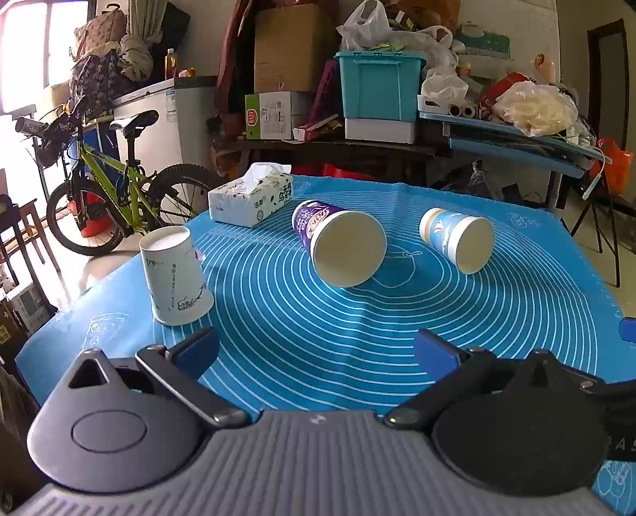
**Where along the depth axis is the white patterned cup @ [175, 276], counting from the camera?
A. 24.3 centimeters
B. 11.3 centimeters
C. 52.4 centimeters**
A

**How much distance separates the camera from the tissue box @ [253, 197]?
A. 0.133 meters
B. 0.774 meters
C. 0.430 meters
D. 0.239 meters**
C

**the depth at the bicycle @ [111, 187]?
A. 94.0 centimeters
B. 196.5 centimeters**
A

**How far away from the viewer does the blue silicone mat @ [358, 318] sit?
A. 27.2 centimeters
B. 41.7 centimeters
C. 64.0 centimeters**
A

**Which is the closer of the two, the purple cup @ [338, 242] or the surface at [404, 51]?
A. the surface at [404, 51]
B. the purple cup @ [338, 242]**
B

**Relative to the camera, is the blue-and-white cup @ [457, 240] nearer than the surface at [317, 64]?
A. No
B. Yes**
B

